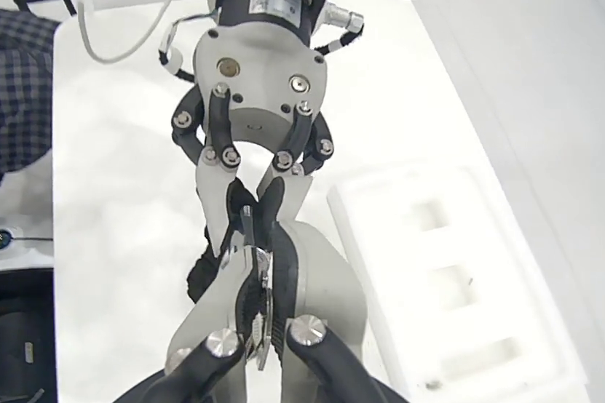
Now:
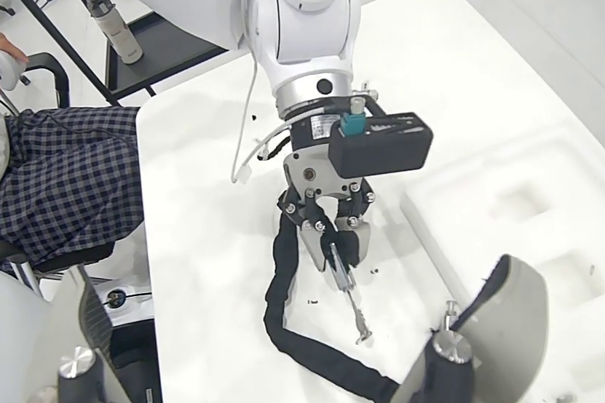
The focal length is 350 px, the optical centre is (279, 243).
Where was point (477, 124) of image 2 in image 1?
[405, 136]
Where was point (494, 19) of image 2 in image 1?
[430, 35]
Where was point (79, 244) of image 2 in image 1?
out of view
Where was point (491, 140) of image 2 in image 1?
[414, 154]
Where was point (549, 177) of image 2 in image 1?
[453, 198]
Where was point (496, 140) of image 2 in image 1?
[418, 155]
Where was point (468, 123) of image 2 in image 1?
[398, 133]
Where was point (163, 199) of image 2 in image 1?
[78, 138]
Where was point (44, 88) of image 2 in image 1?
out of view
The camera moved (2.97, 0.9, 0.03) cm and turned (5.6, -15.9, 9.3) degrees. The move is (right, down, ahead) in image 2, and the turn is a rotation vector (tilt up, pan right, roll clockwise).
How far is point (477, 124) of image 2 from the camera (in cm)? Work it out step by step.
Same point in image 1: (405, 136)
Lens distortion: too large to triangulate
Depth ≈ 44.8 cm
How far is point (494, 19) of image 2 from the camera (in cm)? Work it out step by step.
Same point in image 1: (430, 35)
Lens distortion: too large to triangulate
Depth ≈ 121.5 cm
